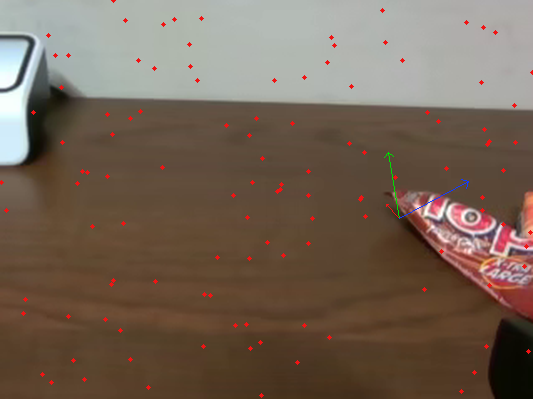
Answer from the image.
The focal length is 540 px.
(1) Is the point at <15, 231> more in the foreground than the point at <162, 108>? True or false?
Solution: true
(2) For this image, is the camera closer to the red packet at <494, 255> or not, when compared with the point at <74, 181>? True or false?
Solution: true
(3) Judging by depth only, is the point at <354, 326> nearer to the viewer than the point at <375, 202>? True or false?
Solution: true
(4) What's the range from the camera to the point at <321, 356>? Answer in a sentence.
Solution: Relative to the camera, the point at <321, 356> sits at a depth of 32 centimeters.
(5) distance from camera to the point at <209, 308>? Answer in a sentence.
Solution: Relative to the camera, the point at <209, 308> sits at a depth of 34 centimeters.
